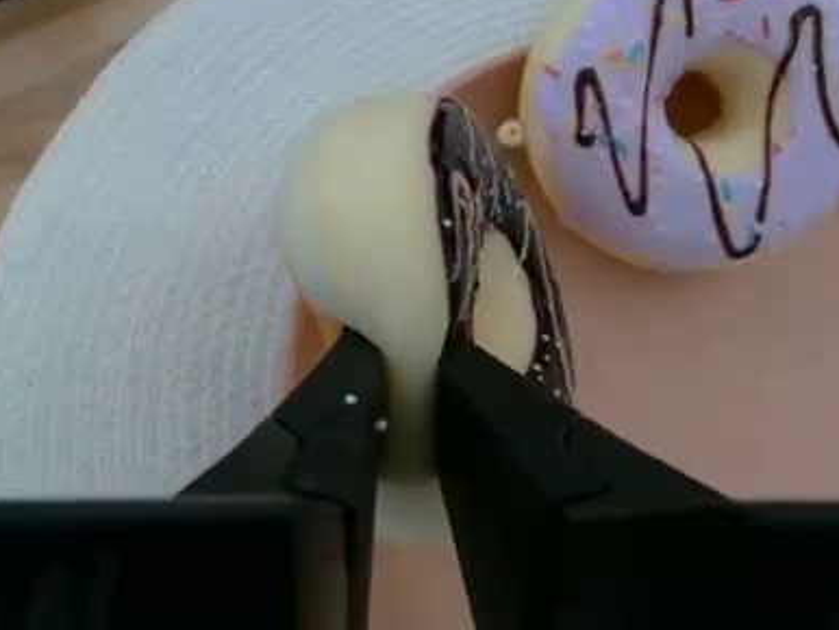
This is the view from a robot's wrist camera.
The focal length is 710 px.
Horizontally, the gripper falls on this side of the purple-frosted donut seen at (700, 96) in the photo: left
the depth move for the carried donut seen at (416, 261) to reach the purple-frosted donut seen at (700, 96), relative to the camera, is farther
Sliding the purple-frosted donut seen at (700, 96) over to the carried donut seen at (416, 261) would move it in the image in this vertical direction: down.
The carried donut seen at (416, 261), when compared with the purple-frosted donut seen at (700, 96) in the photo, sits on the left.
